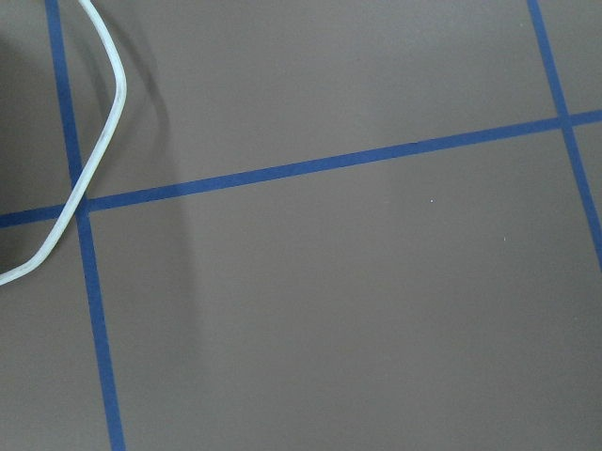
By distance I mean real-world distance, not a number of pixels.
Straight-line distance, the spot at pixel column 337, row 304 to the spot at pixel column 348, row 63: 19.8 centimetres.
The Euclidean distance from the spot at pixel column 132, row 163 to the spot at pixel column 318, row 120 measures 15.1 centimetres.
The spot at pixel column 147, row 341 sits 32.7 centimetres from the camera.
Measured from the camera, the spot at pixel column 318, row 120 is 35.5 centimetres away.
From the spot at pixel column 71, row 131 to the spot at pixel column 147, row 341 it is 17.3 centimetres.
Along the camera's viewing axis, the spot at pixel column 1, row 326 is 32.0 centimetres out.
